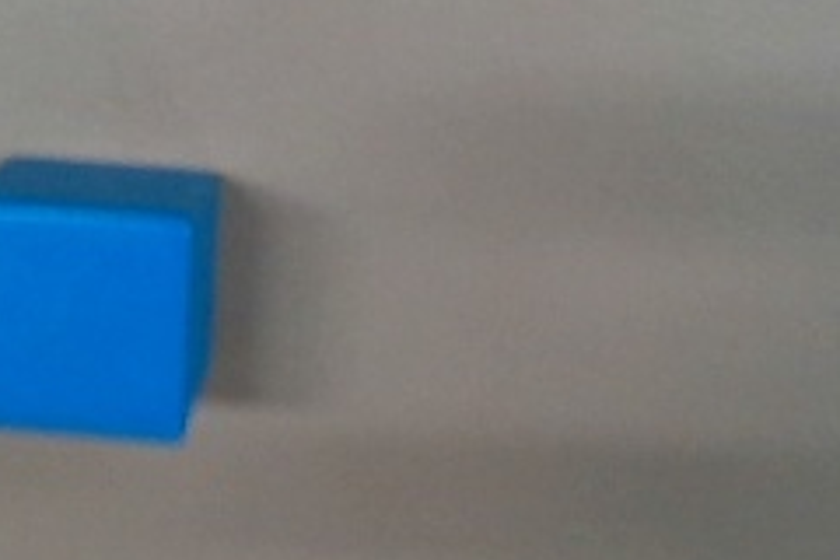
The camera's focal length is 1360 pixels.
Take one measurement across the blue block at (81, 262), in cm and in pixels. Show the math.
True span ≈ 5.9 cm
Opposite edges: (69, 430), (88, 165)
Span in the image = √((88 − 69)² + (430 − 165)²) = 266 px
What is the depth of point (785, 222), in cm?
31.2
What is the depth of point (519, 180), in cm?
31.3
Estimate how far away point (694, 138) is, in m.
0.308
